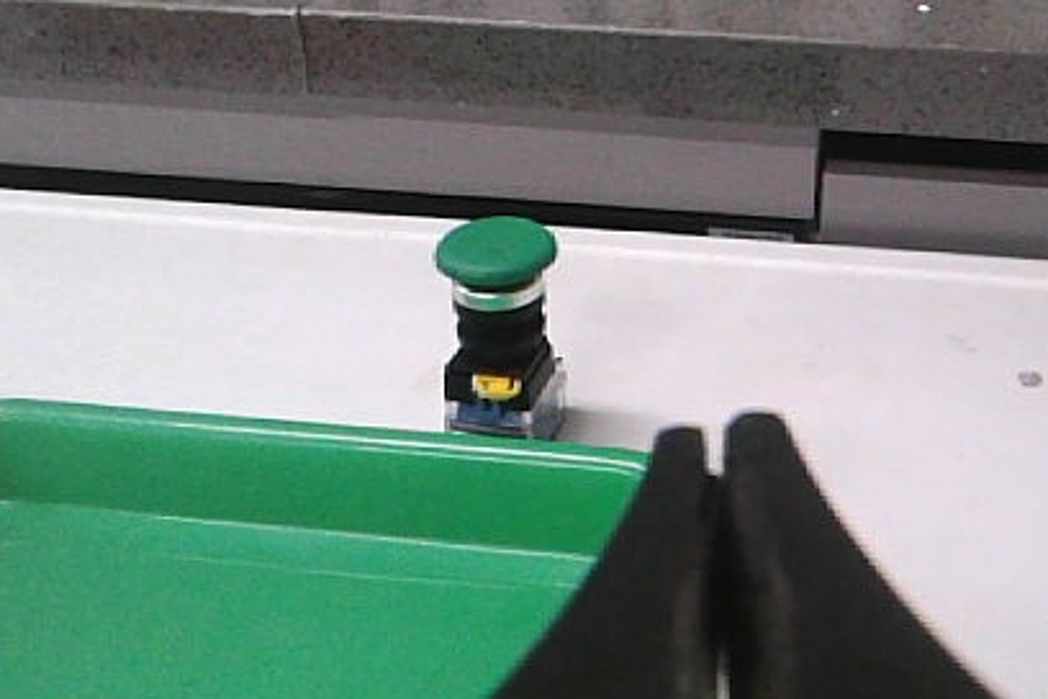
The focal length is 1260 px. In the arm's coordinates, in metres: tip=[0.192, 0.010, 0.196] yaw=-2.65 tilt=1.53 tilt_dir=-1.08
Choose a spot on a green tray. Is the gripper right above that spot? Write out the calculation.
Green tray: pixel (165, 612)
Where the gripper would land: below the image
Offset right in the image ≈ -0.154 m
Offset up in the image ≈ 0.185 m
Image right, in the arm's axes = (cos(yaw), sin(yaw)) = (cos(-2.65), sin(-2.65)) = (-0.882, -0.472)
Image up, in the arm's axes = (-sin(yaw), cos(yaw)) = (0.472, -0.882)
Move = offset right × image right + offset up × image up = -0.154 × (-0.882, -0.472) + 0.185 × (0.472, -0.882) = (0.223, -0.090) m
Target = tip + move = (0.192, 0.010) + (0.223, -0.090) = (0.415, -0.080) m
Length of the move = √(0.223² + (-0.090)²) = 0.240 m
Lined up (within 0.02 m)? 0.240 ≥ 0.02, so no
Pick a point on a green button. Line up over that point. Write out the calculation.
Green button: pixel (491, 253)
Where the gripper would land: below the image
Offset right in the image ≈ -0.070 m
Offset up in the image ≈ 0.255 m
Image right, in the arm's axes = (cos(yaw), sin(yaw)) = (cos(-2.65), sin(-2.65)) = (-0.882, -0.472)
Image up, in the arm's axes = (-sin(yaw), cos(yaw)) = (0.472, -0.882)
Move = offset right × image right + offset up × image up = -0.070 × (-0.882, -0.472) + 0.255 × (0.472, -0.882) = (0.182, -0.192) m
Target = tip + move = (0.192, 0.010) + (0.182, -0.192) = (0.374, -0.182) m
Length of the move = √(0.182² + (-0.192)²) = 0.265 m
Lined up before moving (within 0.02 m)? 0.265 ≥ 0.02, so no
